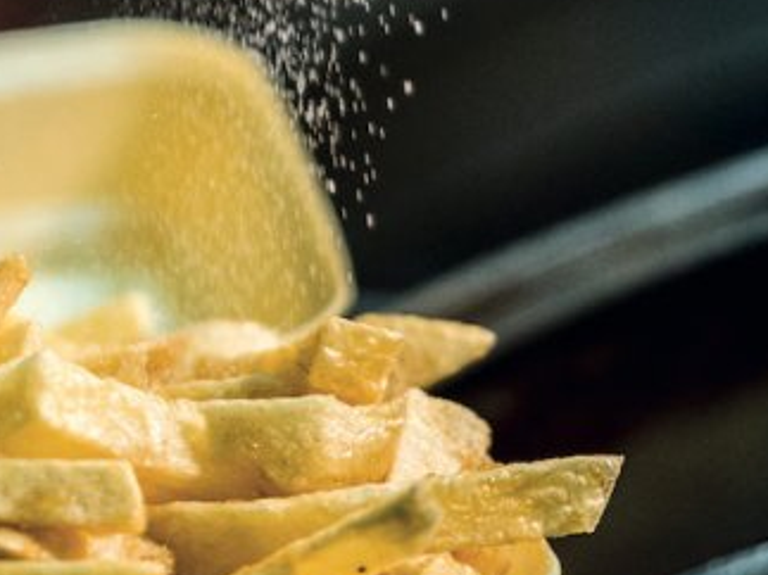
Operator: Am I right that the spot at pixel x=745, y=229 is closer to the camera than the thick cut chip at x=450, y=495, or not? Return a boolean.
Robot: False
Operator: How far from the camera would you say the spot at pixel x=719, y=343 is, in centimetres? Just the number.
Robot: 62.2
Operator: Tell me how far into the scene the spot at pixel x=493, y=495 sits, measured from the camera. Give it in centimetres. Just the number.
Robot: 50.0
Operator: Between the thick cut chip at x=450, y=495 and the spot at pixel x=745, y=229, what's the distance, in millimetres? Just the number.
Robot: 171
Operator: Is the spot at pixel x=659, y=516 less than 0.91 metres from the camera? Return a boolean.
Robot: True
